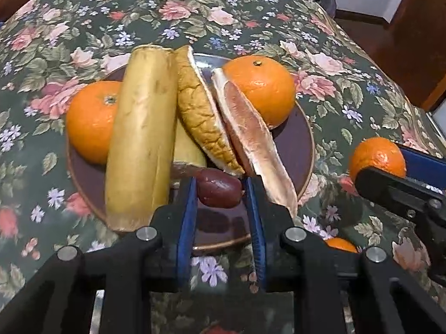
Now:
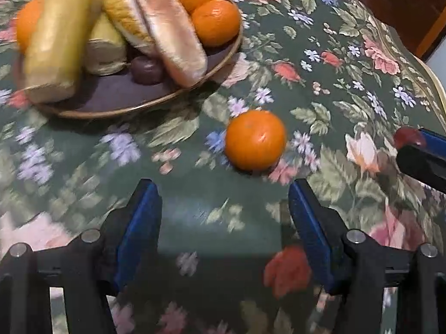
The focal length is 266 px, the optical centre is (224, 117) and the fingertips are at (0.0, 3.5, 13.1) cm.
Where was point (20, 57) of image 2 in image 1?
[71, 150]
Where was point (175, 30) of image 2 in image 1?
[273, 168]
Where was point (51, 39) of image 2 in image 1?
[139, 179]
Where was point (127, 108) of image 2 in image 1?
[218, 244]
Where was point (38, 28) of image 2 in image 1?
[116, 154]
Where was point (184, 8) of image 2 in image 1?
[267, 125]
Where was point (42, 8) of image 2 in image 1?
[115, 123]
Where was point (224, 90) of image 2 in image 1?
[299, 209]
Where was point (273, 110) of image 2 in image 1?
[340, 227]
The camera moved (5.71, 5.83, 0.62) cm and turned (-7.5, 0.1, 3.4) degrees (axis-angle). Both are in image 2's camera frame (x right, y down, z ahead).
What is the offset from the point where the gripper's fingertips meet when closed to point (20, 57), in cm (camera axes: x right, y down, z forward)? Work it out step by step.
Same point in image 1: (71, 150)
Lens distortion: too large to triangulate
Depth ~ 16.3 cm
Right of the camera ~ -16.4 cm
Down from the camera ~ -4.8 cm
Offset = (right, down, depth) - fingertips = (-16.4, -4.8, 16.3) - (0.0, 3.5, 13.1) = (-16.4, -8.3, 3.2) cm
Between the fingers? no
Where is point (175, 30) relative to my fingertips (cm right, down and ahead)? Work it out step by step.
Same point in image 1: (273, 168)
Lens distortion: small
With the camera's turn undone = (273, 168) rotated by (7.5, -0.1, -3.4) degrees = (274, 130)
Parallax in y = 130 - 30 = 100 px
Pixels from centre = 130 - 117 = 13 px
Depth = (focal length * move down - pixels from centre * move ahead) / parallax = (266 * 5.83 - 13 * 0.62) / 100 = (1550.78 - 8.06) / 100 = 1542.72 / 100 = 15.4 cm
Right of the camera ~ -3.0 cm
Down from the camera ~ -5.3 cm
Offset = (right, down, depth) - fingertips = (-3.0, -5.3, 15.4) - (0.0, 3.5, 13.1) = (-3.0, -8.8, 2.3) cm
Between the fingers? no
